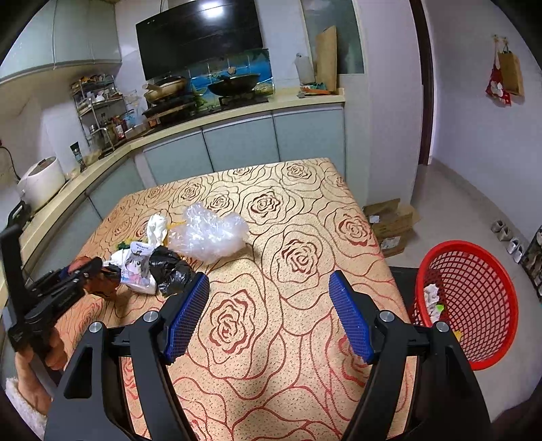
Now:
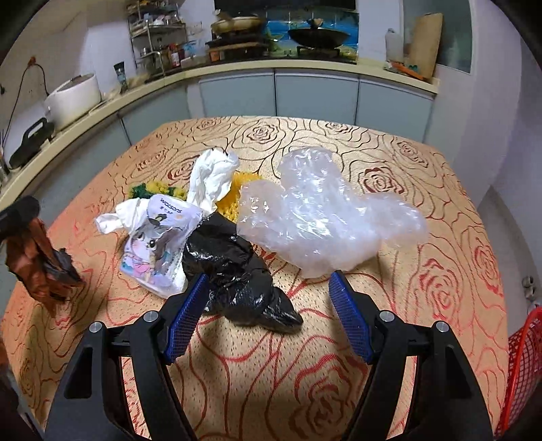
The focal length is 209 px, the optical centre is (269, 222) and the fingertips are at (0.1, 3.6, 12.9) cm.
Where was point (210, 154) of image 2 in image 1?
[153, 217]
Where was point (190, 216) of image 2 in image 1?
[151, 249]
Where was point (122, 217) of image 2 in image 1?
[116, 260]
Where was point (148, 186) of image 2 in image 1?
[126, 242]
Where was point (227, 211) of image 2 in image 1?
[165, 243]
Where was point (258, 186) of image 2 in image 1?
[177, 227]
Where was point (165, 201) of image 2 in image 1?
[138, 244]
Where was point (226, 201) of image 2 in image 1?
[167, 240]
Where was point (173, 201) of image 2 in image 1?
[142, 244]
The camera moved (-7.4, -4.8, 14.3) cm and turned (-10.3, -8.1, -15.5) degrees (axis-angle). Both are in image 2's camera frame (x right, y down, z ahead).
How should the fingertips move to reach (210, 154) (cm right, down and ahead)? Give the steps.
Same point in image 1: (153, 217)
Lens distortion: too large to triangulate
Depth ≈ 16.3 cm
Right of the camera ≈ -4.9 cm
Down from the camera ≈ -5.7 cm
Offset = (right, down, depth) - fingertips = (-4.9, -5.7, 16.3) - (0.1, 3.6, 12.9) = (-5.0, -9.3, 3.4) cm
Between the fingers? no
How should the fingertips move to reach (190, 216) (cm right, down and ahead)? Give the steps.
Same point in image 1: (151, 249)
Lens distortion: too large to triangulate
Depth ≈ 14.0 cm
Right of the camera ≈ -5.5 cm
Down from the camera ≈ -0.4 cm
Offset = (right, down, depth) - fingertips = (-5.5, -0.4, 14.0) - (0.1, 3.6, 12.9) = (-5.6, -4.0, 1.1) cm
Between the fingers? no
